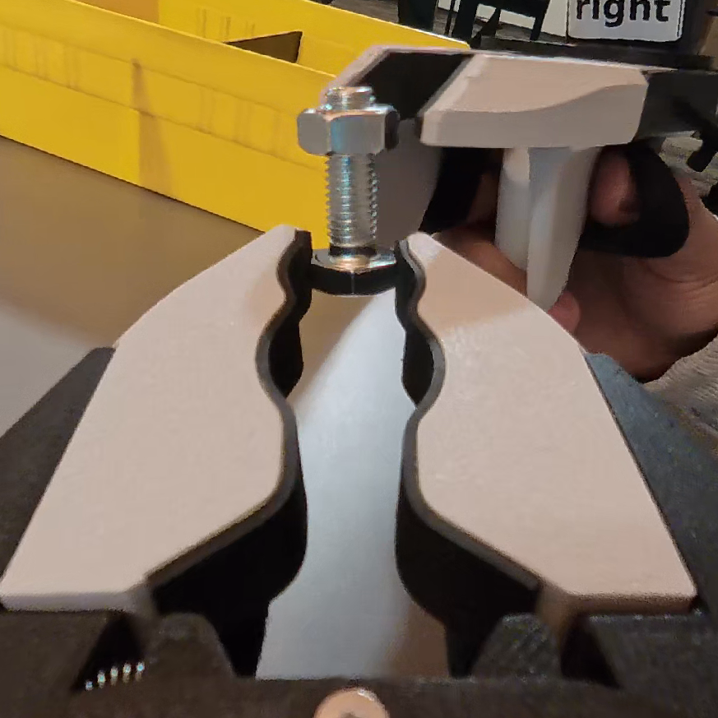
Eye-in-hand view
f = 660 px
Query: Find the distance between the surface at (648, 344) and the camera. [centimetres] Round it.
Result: approximately 25 cm
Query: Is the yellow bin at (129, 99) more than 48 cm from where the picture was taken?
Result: no
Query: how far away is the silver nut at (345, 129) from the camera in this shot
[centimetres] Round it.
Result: approximately 11 cm
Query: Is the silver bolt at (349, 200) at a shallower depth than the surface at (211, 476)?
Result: no
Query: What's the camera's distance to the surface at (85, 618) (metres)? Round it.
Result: approximately 0.07 m
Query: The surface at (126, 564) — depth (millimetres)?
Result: approximately 69 mm
